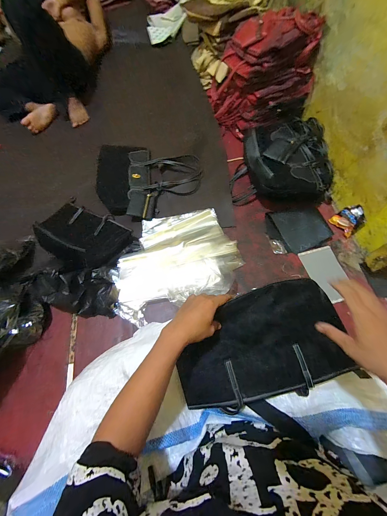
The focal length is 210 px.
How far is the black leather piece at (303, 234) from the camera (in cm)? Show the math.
Edges: (266, 231), (332, 231)
Physical size ~ 25.4 cm
Size in pixels = 332 - 266 = 66 px
Depth = focal length * physical size / size in pixels = 210 * 25.4 / 66 = 80.8 cm
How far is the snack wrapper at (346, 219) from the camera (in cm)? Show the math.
Edges: (338, 228), (361, 206)
Physical size ~ 12.1 cm
Size in pixels = sqrt((361 - 338)**2 + (228 - 206)**2) = 32 px
Depth = focal length * physical size / size in pixels = 210 * 12.1 / 32 = 79.4 cm
